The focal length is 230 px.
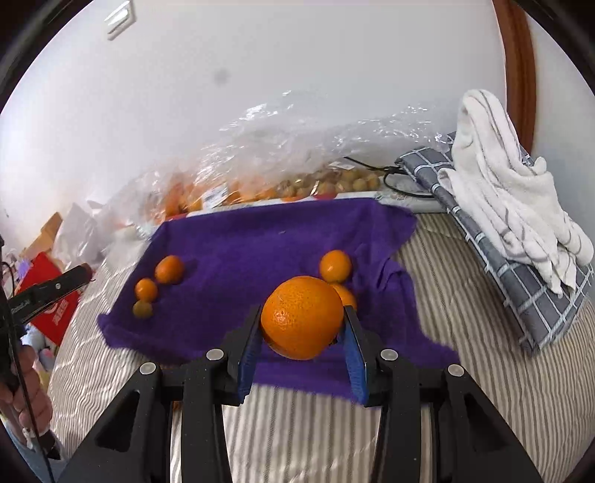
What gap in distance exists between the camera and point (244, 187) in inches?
14.15

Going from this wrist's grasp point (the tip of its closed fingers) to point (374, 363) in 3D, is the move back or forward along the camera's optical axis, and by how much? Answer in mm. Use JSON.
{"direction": "back", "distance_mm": 56}

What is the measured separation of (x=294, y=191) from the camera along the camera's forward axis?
34.9 centimetres

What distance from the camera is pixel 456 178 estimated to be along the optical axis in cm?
20.8

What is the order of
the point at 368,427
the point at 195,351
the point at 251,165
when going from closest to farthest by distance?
the point at 368,427 → the point at 195,351 → the point at 251,165

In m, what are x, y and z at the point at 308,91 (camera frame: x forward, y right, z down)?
(0.277, 0.010, -0.239)

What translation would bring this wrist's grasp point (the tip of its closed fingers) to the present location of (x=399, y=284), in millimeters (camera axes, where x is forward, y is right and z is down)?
(50, 81, -10)

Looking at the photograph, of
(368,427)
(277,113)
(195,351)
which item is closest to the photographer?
(368,427)

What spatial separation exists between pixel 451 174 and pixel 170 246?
0.405 meters

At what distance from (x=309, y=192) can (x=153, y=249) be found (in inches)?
10.15

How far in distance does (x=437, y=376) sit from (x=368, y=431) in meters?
0.111

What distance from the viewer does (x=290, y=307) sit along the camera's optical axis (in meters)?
0.099

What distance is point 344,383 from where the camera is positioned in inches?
5.49

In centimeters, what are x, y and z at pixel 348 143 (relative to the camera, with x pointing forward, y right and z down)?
(28.2, 6.3, -14.9)

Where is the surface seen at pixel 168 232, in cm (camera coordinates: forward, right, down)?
(32.7, -21.7, -3.3)

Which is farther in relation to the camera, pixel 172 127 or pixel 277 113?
pixel 172 127

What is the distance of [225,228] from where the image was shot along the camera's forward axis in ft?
1.040

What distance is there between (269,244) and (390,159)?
0.230m

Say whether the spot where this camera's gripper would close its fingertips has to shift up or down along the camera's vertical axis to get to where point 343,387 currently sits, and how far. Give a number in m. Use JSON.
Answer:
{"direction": "down", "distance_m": 0.060}

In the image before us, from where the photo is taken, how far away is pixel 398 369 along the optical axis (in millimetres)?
68

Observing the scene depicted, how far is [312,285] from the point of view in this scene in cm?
10.6

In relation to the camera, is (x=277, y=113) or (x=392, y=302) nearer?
(x=392, y=302)

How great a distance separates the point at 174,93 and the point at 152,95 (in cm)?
5.9

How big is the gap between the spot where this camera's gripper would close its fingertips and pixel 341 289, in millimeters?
70

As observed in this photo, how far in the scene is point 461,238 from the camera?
0.801 feet

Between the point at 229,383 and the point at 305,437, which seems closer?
the point at 229,383

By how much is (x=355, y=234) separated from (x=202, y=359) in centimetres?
21.8
